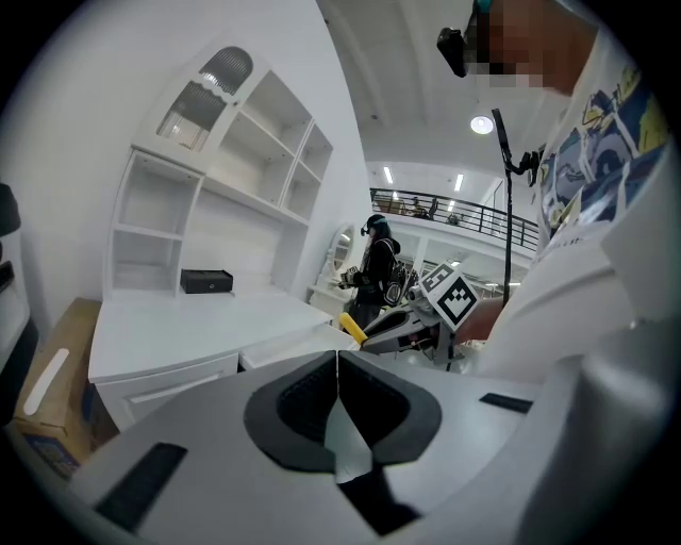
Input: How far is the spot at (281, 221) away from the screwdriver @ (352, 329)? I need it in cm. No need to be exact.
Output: 103
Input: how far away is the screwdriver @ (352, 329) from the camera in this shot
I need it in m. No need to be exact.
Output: 0.25
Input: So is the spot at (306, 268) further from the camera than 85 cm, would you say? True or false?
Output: true
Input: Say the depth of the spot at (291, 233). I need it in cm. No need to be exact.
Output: 108
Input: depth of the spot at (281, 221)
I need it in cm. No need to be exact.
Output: 107
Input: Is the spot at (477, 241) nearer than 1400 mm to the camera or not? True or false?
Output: false
